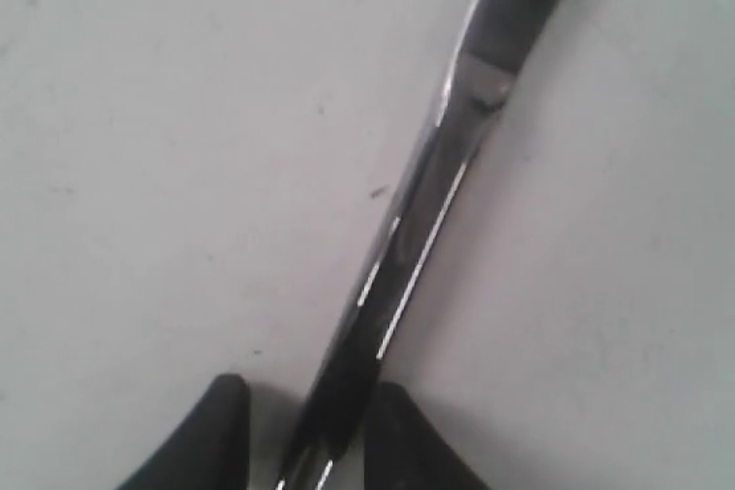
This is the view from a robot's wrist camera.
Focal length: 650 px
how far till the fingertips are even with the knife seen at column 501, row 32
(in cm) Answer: About 1.8 cm.
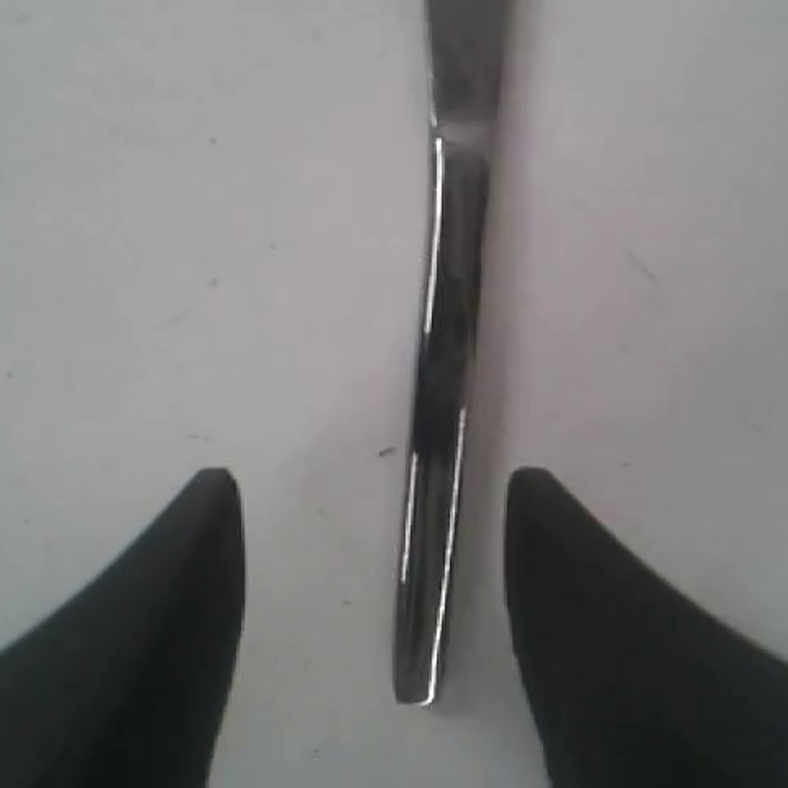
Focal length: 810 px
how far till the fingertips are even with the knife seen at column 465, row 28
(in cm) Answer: About 5.4 cm.
